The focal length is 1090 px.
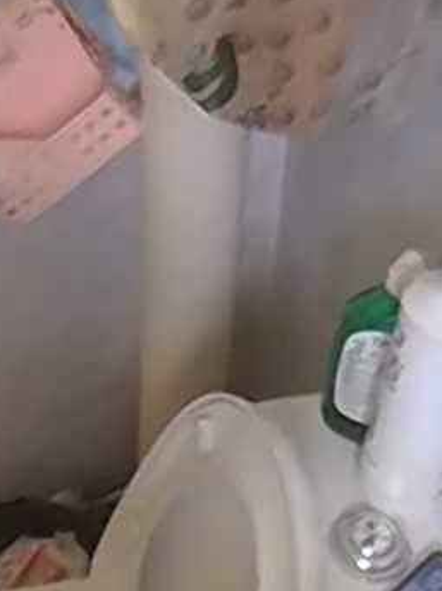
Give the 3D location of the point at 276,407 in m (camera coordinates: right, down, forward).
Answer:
(0.051, 0.106, 1.044)

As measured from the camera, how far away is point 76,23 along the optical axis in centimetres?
111.5

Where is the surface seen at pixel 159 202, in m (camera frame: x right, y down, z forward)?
(-0.076, -0.113, 1.325)

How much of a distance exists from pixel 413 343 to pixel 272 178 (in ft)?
1.637

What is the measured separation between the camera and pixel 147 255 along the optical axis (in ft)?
4.491

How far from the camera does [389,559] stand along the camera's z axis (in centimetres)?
91.8

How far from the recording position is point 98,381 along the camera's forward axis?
1.450 metres

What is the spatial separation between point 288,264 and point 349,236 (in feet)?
0.288

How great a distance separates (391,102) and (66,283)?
632 mm

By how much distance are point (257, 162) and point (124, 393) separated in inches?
14.89

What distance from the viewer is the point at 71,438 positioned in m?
1.493

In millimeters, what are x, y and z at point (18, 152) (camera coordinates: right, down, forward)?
(-201, -141, 1064)

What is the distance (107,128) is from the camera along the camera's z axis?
1081 millimetres

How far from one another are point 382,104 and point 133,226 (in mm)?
546

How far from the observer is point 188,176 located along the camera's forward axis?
130.0cm

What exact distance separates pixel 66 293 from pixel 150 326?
119mm

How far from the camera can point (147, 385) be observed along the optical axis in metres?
1.451

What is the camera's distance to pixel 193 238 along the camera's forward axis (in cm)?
135.5
